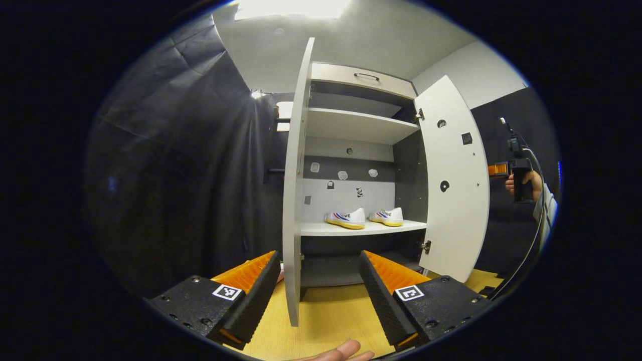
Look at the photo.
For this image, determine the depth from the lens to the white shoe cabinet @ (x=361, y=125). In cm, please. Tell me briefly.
The white shoe cabinet @ (x=361, y=125) sits about 61.3 cm away.

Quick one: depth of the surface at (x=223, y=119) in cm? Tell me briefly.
It's 70.7 cm away.

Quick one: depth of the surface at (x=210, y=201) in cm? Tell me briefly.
About 68.7 cm.

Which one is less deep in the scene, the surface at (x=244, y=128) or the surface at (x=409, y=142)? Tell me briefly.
The surface at (x=409, y=142), by the look of it.

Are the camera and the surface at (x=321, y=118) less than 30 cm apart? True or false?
False

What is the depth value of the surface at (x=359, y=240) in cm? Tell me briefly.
Its depth is about 69.6 cm.

